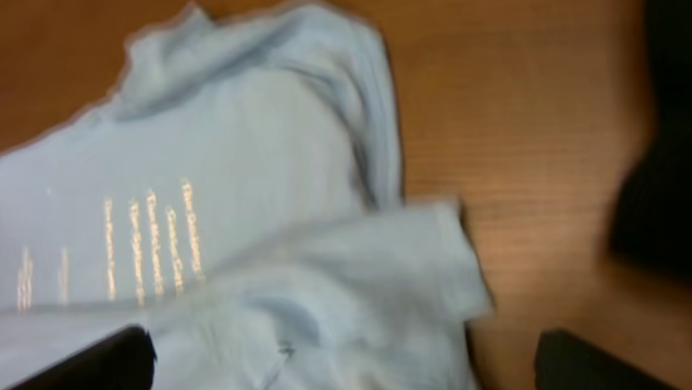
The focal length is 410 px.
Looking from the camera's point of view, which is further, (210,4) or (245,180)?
(210,4)

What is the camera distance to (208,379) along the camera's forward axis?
10.70 inches

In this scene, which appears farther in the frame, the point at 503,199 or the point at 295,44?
the point at 295,44

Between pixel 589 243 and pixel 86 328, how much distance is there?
37.1 centimetres

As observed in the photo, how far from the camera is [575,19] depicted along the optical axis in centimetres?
21.3

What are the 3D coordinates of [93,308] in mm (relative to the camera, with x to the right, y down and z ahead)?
(-210, 95, 335)

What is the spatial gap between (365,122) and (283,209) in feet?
0.256

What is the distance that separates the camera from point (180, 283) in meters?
0.298

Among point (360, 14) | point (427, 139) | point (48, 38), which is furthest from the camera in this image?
point (48, 38)

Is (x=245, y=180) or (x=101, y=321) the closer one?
(x=245, y=180)

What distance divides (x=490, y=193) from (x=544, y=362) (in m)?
0.134

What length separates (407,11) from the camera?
10.17 inches

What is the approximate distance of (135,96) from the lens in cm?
33.1

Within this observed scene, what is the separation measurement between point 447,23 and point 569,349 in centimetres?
21.1

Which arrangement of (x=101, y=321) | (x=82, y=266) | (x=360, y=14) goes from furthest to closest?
(x=82, y=266)
(x=101, y=321)
(x=360, y=14)

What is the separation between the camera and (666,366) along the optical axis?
0.171m

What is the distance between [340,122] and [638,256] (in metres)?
0.172

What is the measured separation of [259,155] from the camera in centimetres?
28.9

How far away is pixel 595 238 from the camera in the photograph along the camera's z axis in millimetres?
191

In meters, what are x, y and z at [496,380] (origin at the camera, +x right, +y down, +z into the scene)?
(0.073, 0.091, 0.197)

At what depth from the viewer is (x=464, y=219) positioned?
21.9 centimetres

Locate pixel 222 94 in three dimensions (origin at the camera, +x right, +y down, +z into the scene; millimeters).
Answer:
(-96, -77, 316)

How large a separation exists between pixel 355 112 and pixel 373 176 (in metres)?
0.043
